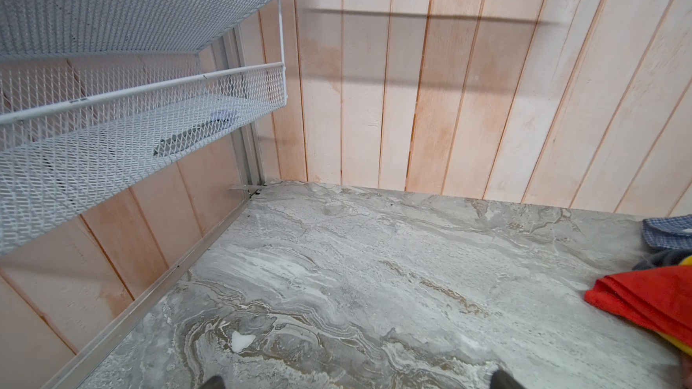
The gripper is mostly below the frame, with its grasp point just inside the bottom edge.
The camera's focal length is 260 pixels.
The bright red cloth seen at (670, 300) lies to the gripper's right.
